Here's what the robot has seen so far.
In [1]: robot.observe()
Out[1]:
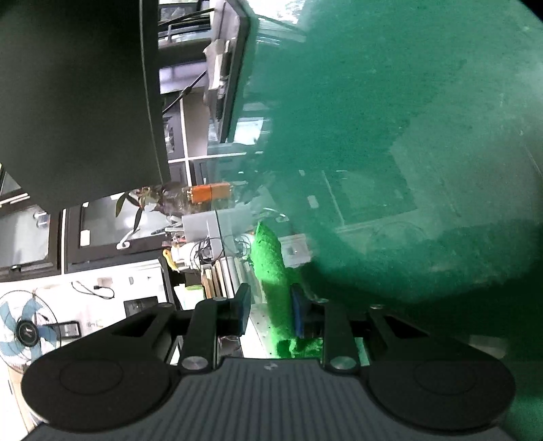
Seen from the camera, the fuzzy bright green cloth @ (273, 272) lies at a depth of 14.8cm.
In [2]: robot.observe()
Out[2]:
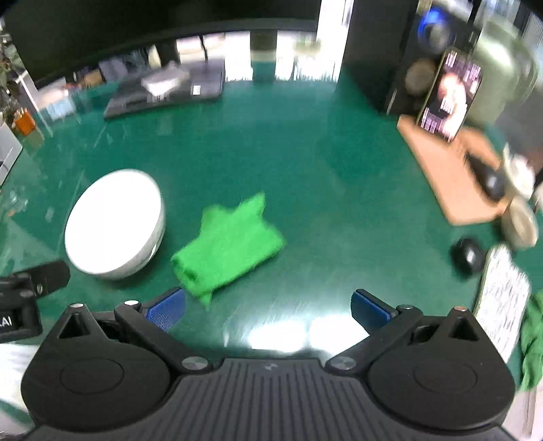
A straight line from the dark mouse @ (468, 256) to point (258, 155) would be 28.7cm long.
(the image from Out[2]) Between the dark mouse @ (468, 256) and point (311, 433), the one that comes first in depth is point (311, 433).
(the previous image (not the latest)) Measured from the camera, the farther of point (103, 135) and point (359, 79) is point (103, 135).
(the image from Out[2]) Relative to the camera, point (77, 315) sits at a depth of 7.2cm.
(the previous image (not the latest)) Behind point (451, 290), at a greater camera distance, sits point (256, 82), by 15.5cm.
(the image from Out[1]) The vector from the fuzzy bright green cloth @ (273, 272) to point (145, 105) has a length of 33.8cm.
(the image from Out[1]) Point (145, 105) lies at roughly 32.1cm from the camera.
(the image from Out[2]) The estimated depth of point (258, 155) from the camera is 31.3cm.
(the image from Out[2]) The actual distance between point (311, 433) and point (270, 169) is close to 29.0cm.
